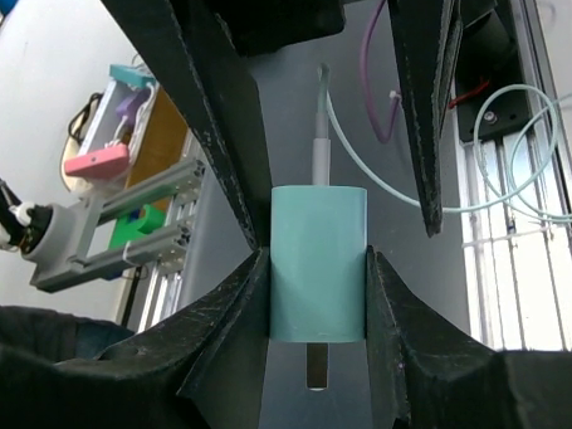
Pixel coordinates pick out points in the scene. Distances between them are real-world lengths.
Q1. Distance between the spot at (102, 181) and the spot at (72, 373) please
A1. approximately 122.9 centimeters

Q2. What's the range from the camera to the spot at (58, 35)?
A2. approximately 196.3 centimeters

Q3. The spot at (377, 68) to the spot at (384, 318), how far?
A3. approximately 57.3 centimeters

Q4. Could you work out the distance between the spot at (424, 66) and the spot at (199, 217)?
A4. approximately 65.9 centimeters

